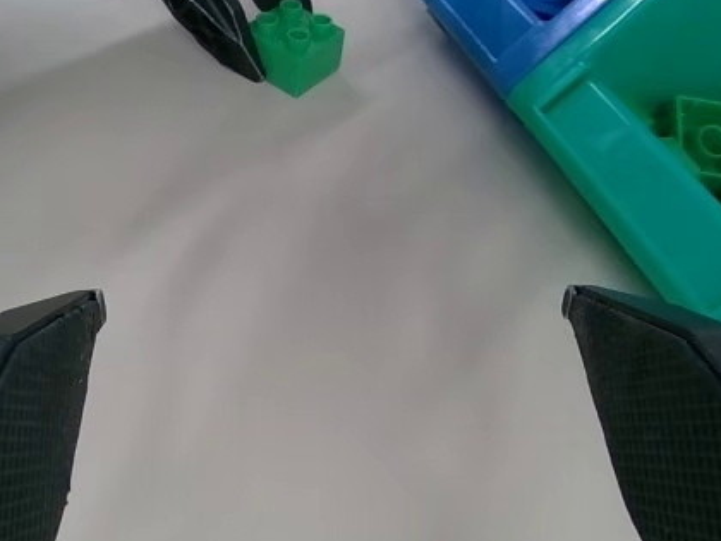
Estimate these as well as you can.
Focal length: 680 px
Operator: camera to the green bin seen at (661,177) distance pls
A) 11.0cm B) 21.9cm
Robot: B
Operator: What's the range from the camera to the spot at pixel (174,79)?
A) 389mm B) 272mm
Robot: B
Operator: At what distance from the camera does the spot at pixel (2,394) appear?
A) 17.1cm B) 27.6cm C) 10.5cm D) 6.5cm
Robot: D
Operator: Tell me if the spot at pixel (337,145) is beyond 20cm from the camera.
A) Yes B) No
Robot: A
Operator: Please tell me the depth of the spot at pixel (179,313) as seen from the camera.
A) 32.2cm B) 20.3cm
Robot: B
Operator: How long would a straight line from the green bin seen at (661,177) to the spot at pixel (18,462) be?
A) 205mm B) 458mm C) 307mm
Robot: A
